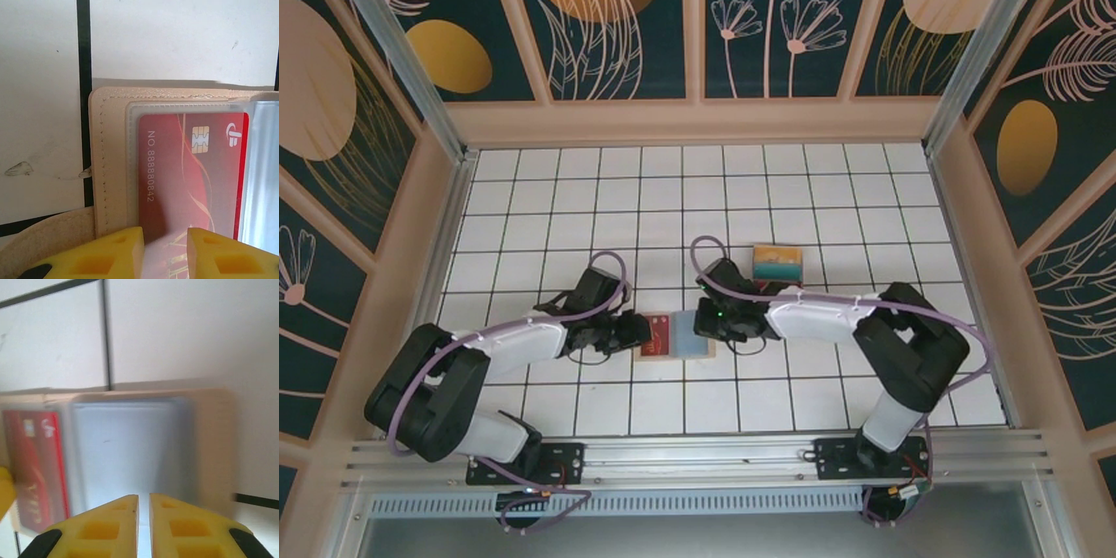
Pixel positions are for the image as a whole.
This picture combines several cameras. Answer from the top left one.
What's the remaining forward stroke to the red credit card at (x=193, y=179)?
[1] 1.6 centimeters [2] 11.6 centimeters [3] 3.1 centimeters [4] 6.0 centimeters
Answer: 1
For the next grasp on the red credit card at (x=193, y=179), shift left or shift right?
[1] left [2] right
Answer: 2
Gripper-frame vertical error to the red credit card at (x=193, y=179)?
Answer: 1.7 centimeters up
